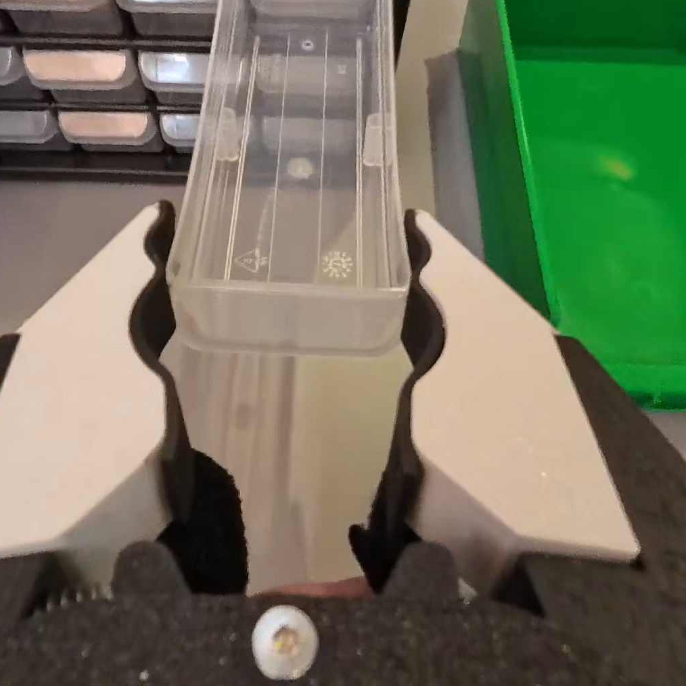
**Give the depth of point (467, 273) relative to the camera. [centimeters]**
10.7 cm

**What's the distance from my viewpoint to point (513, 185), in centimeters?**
26.5 cm

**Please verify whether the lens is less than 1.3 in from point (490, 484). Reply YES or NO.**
NO

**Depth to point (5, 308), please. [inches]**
12.3 in

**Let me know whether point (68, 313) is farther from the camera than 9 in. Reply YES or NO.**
NO

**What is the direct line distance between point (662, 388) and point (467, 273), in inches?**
8.3 in

